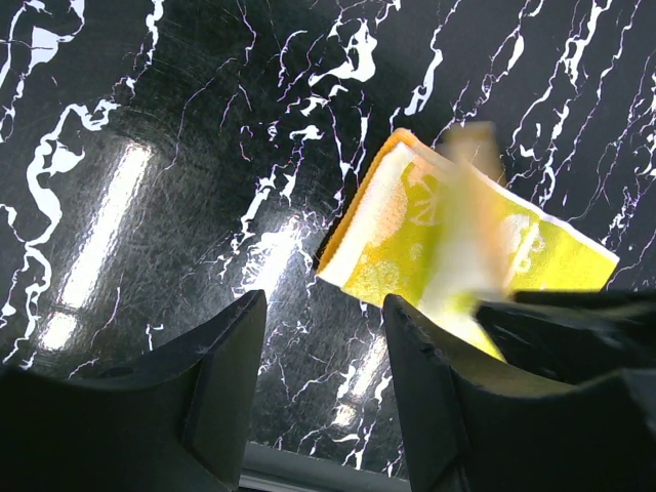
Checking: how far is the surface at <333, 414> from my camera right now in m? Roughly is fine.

0.32

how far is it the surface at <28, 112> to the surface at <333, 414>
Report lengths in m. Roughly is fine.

0.29

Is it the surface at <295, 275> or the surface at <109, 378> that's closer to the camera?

surface at <109, 378>

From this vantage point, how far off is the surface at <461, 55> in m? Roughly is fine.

0.29

